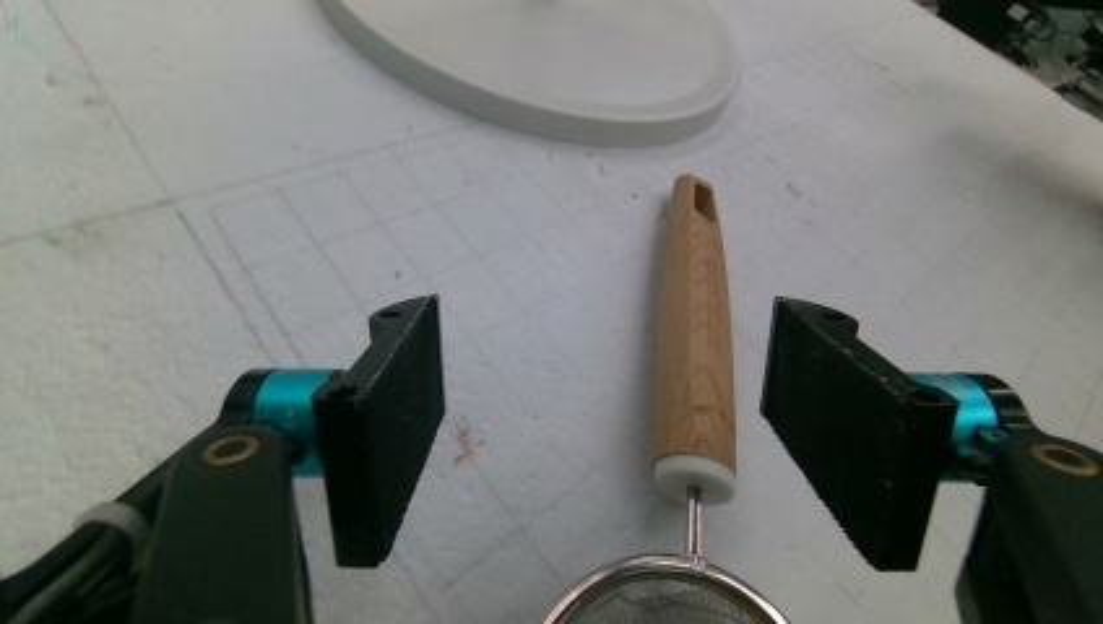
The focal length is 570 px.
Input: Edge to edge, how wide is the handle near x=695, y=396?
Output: ~0.020 metres
